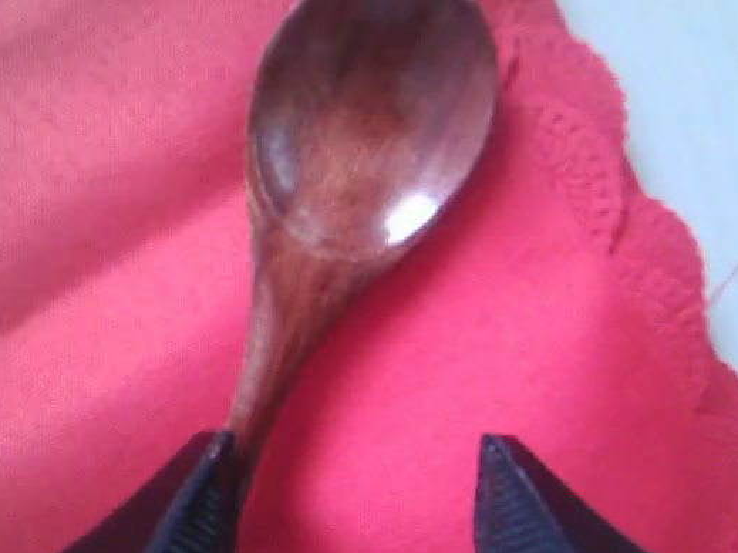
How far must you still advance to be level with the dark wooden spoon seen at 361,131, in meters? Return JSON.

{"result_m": 0.028}

